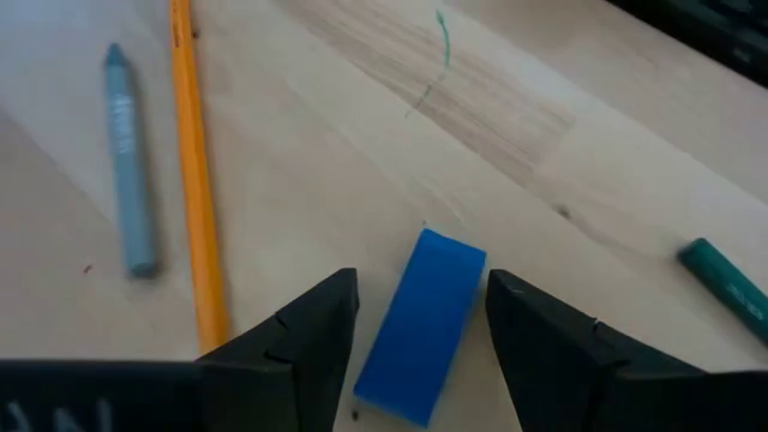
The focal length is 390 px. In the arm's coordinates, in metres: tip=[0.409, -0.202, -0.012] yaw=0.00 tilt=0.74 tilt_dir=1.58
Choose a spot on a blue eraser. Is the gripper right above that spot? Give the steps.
Blue eraser: pixel (423, 310)
Where the gripper would land: (423, 287)
Offset right in the picture: about -0.001 m
Offset up in the picture: about -0.008 m
Picture right, in the arm's axes = (cos(yaw), sin(yaw)) = (cos(0.00), sin(0.00)) = (1.000, 0.000)
Picture up, in the arm's axes = (-sin(yaw), cos(yaw)) = (0.000, 1.000)
Move = offset right * picture right + offset up * picture up = -0.001 * (1.000, 0.000) + (-0.008) * (0.000, 1.000) = (-0.001, -0.008) m
New position = tip + move = (0.409, -0.202) + (-0.001, -0.008) = (0.408, -0.210) m
Distance to move = sqrt((-0.001)^2 + (-0.008)^2) = 0.008 m
Lined up (within 0.02 m)? 0.008 < 0.02, so yes
